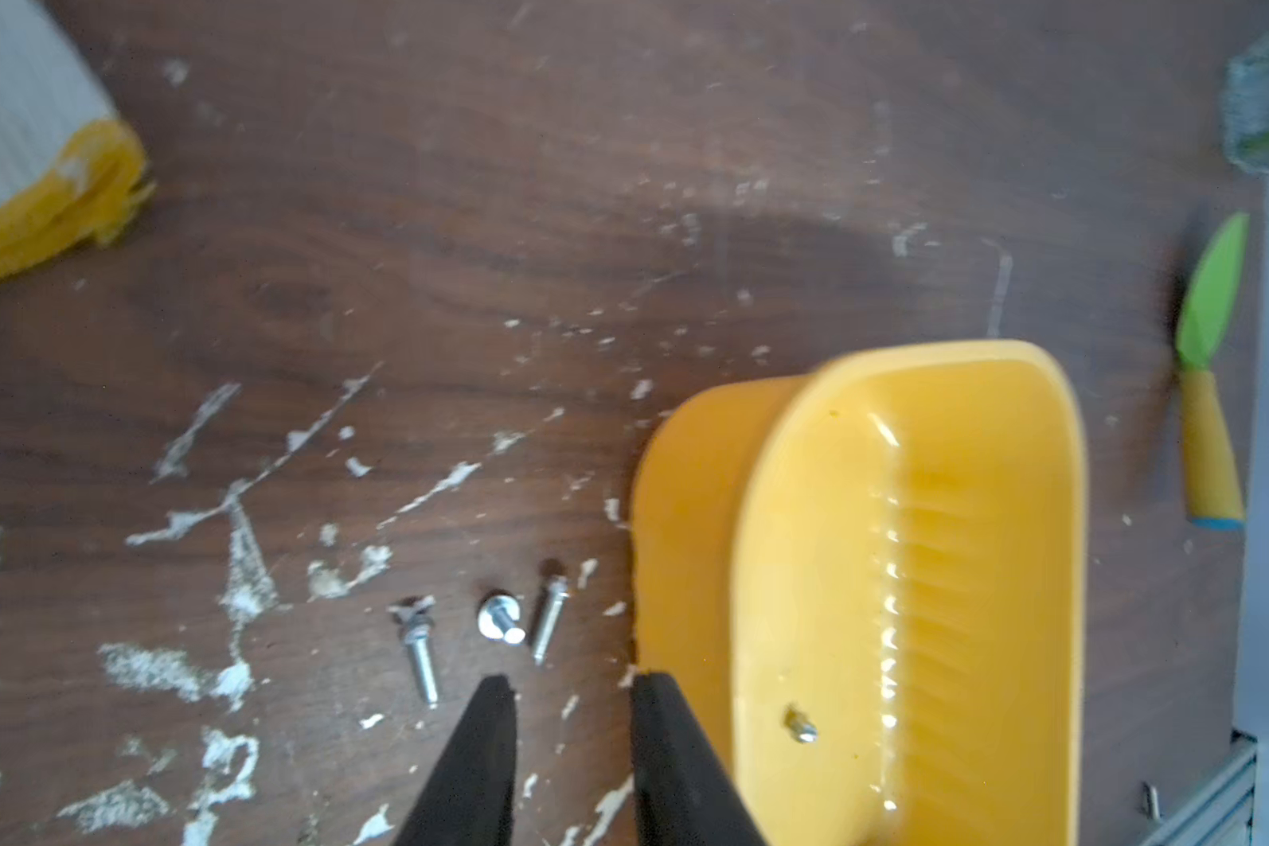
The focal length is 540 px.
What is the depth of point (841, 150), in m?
0.22
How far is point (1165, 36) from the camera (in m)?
0.36
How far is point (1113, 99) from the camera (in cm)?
32.9
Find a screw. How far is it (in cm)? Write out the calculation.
Position in the image: (558, 595)
Edge pixels: (540, 664), (560, 575)
Size in the image = √((560 - 540)² + (664 - 575)²) = 91 px
Physical size ≈ 2.7 cm
Depth = focal length · physical size / size in the image = 540 · 2.7 / 91 = 16.0 cm
